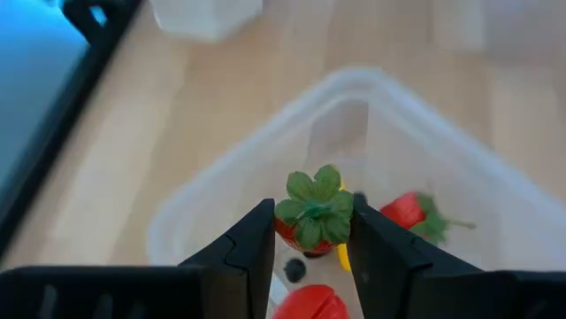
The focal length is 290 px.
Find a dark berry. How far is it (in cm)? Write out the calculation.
Location: (294, 268)
Edge pixels: (287, 262), (302, 278)
Apparent span = sqrt((302 - 287)^2 + (278 - 262)^2) = 22 px
Physical span: about 1.4 cm
Depth = focal length * physical span / apparent span = 290 * 1.4 / 22 = 18.5 cm
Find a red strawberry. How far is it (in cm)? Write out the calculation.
Location: (311, 222)
Edge pixels: (274, 209), (352, 209)
Apparent span = 352 - 274 = 78 px
Physical span: about 2.5 cm
Depth = focal length * physical span / apparent span = 290 * 2.5 / 78 = 9.3 cm
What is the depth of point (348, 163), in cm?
21.3
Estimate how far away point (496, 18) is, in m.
0.24
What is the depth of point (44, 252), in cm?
22.0
